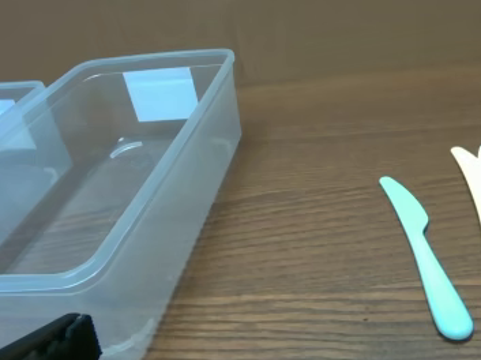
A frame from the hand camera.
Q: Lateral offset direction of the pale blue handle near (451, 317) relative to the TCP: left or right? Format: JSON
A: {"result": "right"}
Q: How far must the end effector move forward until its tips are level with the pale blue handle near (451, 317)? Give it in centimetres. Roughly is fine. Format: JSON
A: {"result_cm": 14}
